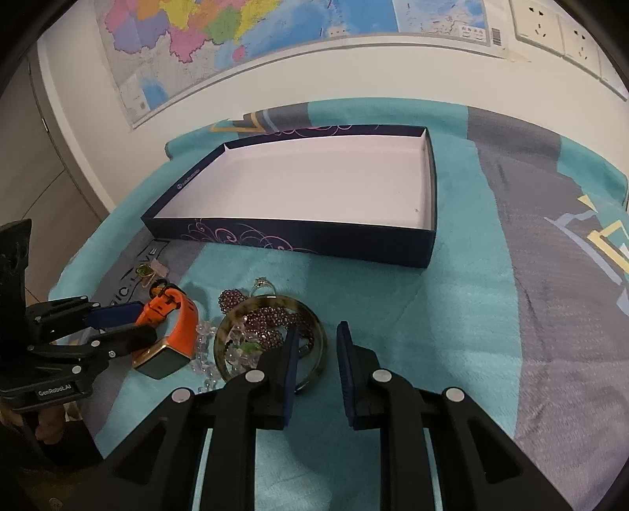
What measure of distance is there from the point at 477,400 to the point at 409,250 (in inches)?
3.69

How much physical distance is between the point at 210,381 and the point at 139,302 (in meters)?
0.106

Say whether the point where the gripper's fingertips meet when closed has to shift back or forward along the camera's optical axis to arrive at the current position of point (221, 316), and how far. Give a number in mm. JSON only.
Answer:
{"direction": "forward", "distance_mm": 26}

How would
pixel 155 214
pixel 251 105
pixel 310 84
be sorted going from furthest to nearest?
1. pixel 251 105
2. pixel 310 84
3. pixel 155 214

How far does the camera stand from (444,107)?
25.2cm

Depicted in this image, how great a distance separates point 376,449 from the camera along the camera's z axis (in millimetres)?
87

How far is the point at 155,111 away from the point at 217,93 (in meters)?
0.255

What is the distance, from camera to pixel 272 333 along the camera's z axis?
129mm

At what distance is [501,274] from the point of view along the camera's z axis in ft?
0.410

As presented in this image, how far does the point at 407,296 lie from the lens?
13.4cm

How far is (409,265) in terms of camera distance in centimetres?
14.6

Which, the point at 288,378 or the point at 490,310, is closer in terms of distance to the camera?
the point at 288,378

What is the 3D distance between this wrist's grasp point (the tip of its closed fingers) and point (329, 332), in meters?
0.007

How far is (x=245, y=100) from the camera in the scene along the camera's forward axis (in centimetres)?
36.9

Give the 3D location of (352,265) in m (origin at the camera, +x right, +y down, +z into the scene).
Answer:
(0.024, -0.005, 0.158)

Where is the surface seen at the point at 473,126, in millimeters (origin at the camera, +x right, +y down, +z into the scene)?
(229, -211, 245)

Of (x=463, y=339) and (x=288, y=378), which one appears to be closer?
(x=288, y=378)

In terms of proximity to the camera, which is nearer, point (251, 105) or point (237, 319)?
point (237, 319)

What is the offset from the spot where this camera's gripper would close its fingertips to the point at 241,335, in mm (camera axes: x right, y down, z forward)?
(-44, -1, 0)

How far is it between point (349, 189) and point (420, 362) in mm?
162

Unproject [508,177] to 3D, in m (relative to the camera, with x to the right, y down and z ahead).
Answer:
(0.208, -0.103, 0.183)

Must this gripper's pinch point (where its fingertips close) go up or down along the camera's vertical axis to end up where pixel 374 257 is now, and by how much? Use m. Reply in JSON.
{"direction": "up", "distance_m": 0.046}

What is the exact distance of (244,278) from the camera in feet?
0.565

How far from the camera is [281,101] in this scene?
356 mm

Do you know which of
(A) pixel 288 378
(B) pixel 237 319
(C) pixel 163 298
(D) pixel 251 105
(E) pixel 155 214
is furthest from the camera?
(D) pixel 251 105

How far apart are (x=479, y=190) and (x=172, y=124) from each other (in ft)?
2.236

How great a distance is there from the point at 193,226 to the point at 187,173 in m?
0.143
